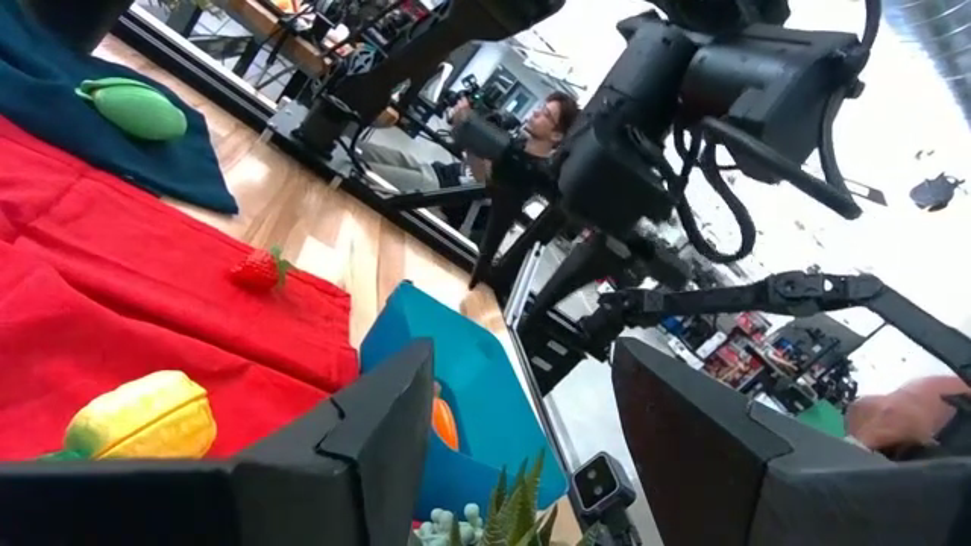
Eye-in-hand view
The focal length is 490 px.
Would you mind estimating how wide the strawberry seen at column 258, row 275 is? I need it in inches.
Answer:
1.4
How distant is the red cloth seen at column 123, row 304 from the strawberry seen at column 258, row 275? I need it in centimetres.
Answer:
10.9
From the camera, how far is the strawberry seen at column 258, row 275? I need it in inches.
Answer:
15.3
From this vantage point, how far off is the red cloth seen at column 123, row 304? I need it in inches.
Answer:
11.2
